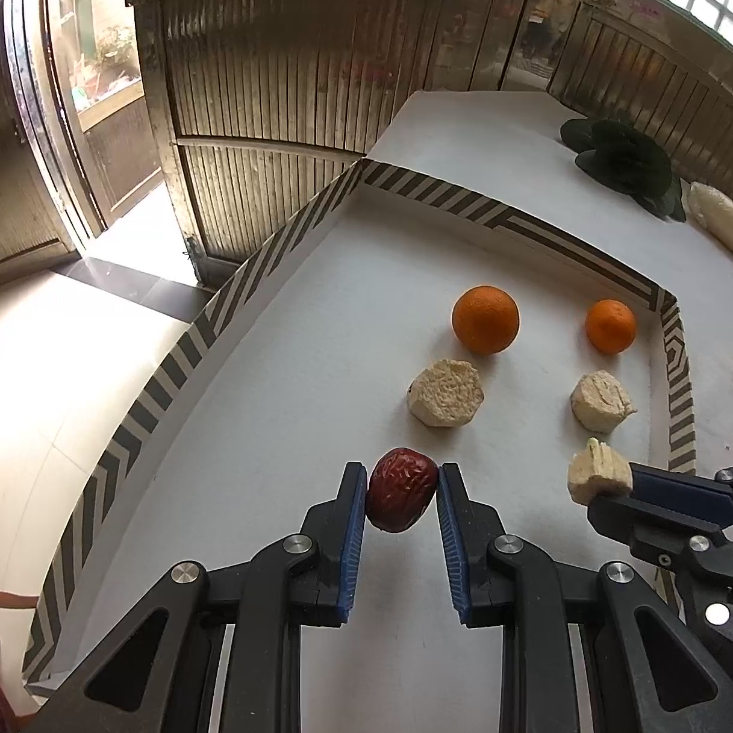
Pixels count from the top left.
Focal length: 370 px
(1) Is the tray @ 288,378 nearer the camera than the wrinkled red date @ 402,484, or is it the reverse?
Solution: the wrinkled red date
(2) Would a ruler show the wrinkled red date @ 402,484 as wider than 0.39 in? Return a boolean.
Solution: true
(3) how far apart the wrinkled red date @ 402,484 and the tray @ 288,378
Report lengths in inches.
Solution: 3.1 in
